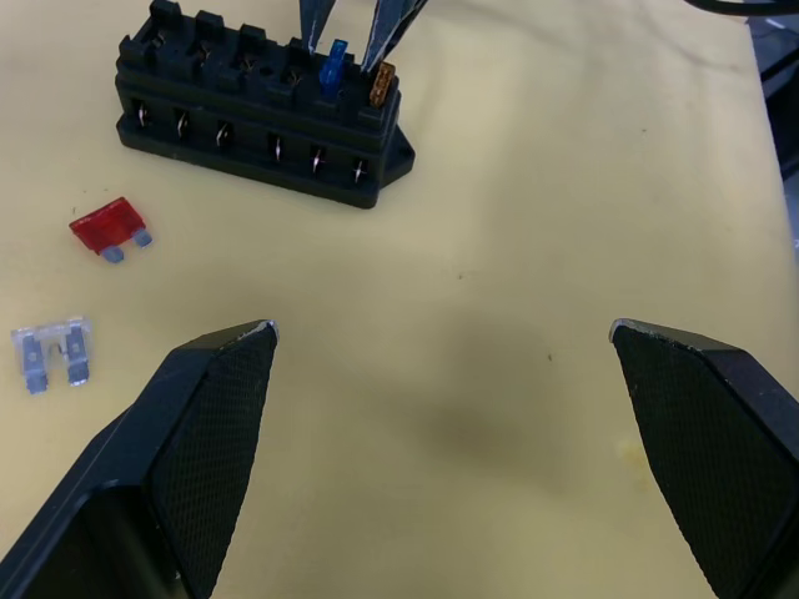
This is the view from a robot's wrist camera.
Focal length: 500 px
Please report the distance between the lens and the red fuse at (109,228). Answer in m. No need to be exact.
0.16 m
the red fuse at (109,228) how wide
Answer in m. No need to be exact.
0.02 m
